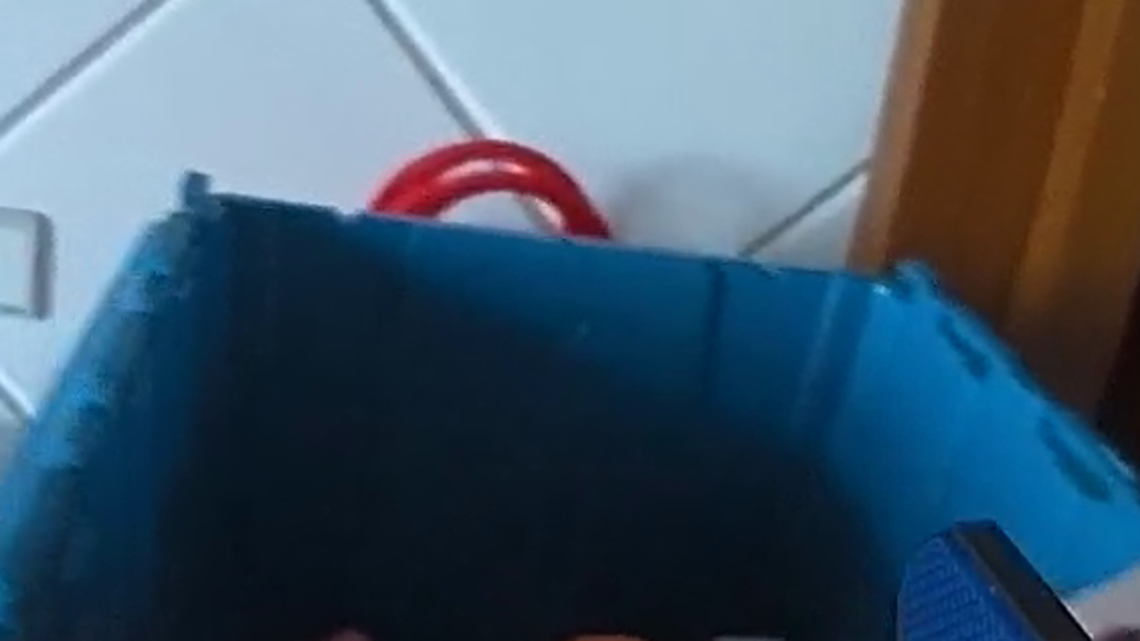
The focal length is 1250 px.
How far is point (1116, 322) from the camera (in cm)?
78.1
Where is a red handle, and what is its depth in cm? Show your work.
Location: (431, 182)
Edges: (397, 171), (587, 194)
Apparent size = √((587 - 397)² + (194 - 171)²) = 191 px
Physical size ≈ 12.2 cm
Distance = focal length · physical size / apparent size = 1250 · 12.2 / 191 = 79.8 cm
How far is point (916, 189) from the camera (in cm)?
78.9
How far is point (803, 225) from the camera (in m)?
0.910
